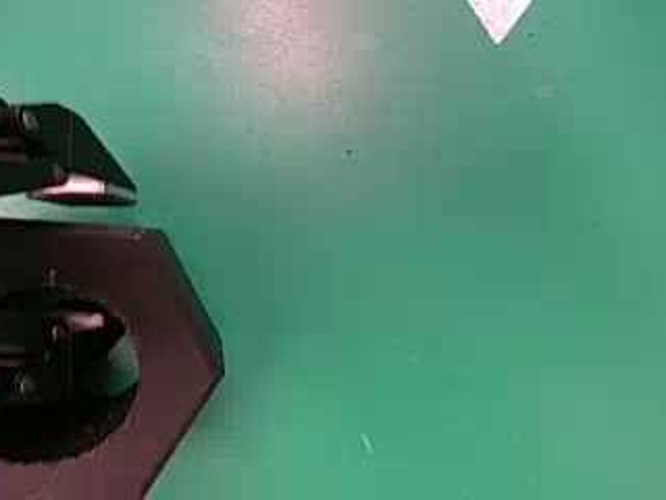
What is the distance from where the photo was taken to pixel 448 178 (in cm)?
20.5

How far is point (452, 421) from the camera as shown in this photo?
0.692ft

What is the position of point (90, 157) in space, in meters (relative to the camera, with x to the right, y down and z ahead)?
(-0.073, -0.028, 0.132)

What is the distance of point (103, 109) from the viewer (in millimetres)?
169

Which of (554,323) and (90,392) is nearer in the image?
(90,392)

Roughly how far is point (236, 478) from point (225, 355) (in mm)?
53

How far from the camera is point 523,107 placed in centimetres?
21.3

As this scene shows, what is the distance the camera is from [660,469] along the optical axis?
0.802ft

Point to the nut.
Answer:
(171, 365)

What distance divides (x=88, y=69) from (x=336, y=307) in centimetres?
13.5

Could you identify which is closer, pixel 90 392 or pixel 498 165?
pixel 90 392

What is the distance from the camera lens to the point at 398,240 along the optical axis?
0.656ft

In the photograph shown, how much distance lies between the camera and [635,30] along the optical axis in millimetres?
228

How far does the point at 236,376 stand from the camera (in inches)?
7.26

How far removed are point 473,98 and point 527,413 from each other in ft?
0.501

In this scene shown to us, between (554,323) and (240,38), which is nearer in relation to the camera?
(240,38)

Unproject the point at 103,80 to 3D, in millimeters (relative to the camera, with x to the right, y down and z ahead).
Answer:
(-88, -65, 169)

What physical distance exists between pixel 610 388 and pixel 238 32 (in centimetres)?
24.7
